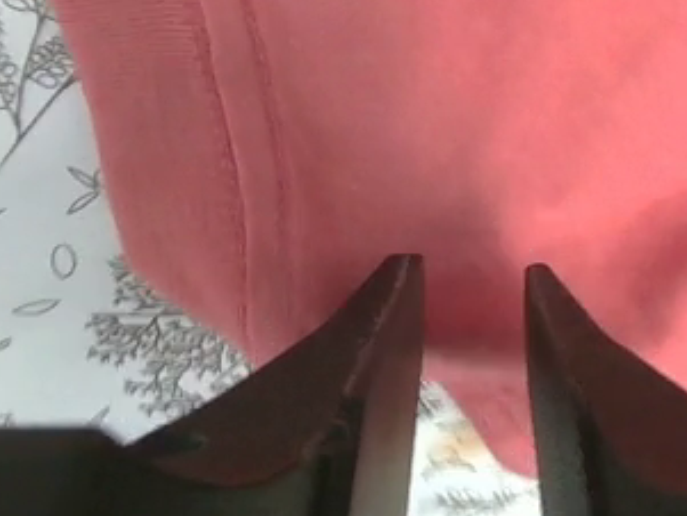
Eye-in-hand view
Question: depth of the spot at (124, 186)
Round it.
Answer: Maybe 15 centimeters.

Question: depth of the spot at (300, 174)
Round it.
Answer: Maybe 15 centimeters.

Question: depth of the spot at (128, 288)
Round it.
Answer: Maybe 17 centimeters.

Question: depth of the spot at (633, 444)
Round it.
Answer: Maybe 7 centimeters.

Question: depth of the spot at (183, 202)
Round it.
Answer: Maybe 15 centimeters.

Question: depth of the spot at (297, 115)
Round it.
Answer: Maybe 14 centimeters.

